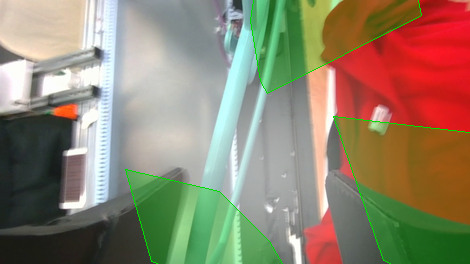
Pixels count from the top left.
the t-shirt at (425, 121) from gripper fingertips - 213mm.
